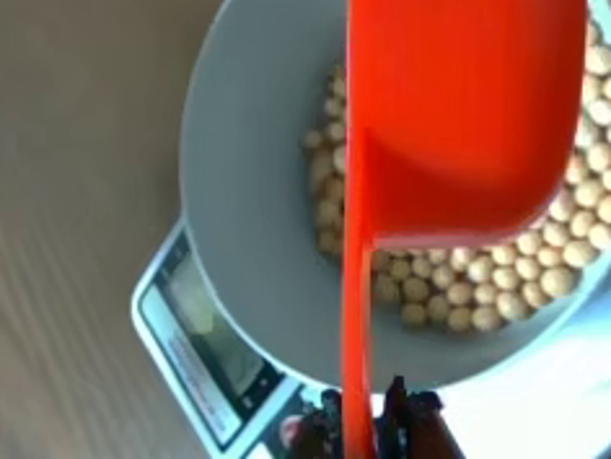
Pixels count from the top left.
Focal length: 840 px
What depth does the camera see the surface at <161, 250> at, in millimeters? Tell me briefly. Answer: In this image, the depth of the surface at <161, 250> is roughly 312 mm.
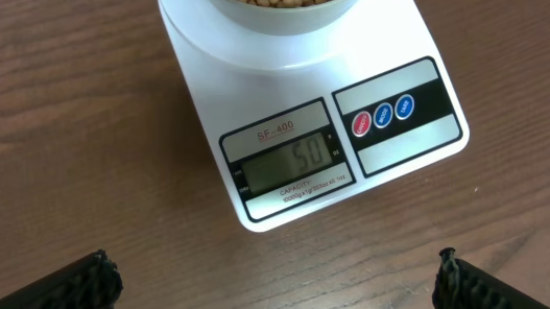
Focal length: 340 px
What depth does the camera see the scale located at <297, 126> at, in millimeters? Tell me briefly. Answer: In this image, the depth of the scale located at <297, 126> is roughly 204 mm.
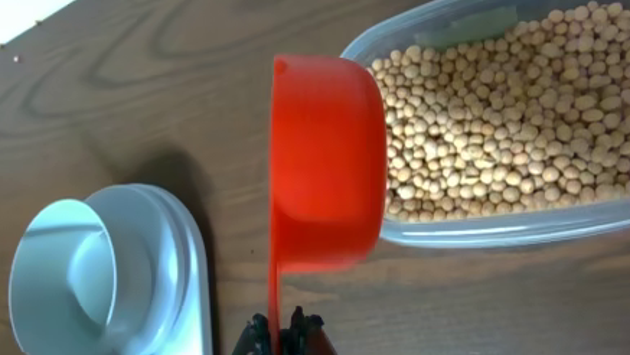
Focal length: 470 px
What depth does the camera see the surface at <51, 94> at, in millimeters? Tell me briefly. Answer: In this image, the depth of the surface at <51, 94> is roughly 492 mm.
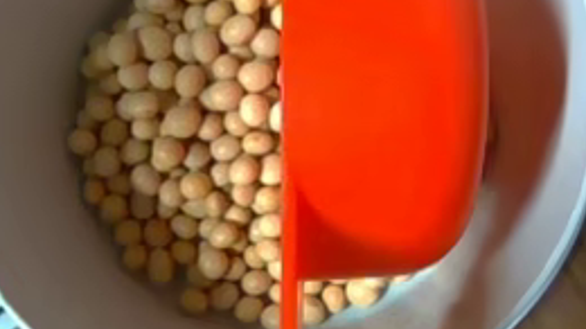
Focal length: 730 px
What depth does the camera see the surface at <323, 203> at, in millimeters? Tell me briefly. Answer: In this image, the depth of the surface at <323, 203> is roughly 99 mm.
